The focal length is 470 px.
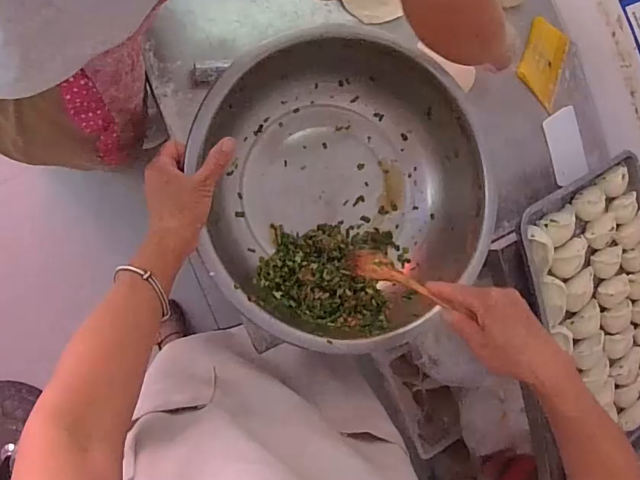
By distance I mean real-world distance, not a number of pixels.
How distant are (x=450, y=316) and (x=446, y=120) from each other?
0.287 meters

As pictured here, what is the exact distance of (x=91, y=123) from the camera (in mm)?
448

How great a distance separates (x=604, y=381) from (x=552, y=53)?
0.624 metres

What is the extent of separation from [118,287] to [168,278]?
56mm

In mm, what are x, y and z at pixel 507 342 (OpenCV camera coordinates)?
(168, 89, 392)

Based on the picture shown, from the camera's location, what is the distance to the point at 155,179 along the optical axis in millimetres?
438

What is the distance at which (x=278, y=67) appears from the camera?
1.912 ft

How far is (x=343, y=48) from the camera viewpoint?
602mm

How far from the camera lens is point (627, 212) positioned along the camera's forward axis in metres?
0.754

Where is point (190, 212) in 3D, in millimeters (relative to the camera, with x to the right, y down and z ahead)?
(-124, -28, 443)

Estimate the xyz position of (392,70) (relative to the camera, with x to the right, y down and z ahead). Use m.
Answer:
(0.099, -0.237, 0.620)

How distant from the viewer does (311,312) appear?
0.578 m

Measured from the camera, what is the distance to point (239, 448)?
321 mm

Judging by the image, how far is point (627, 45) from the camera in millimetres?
698

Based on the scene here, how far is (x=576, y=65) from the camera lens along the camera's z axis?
812 millimetres
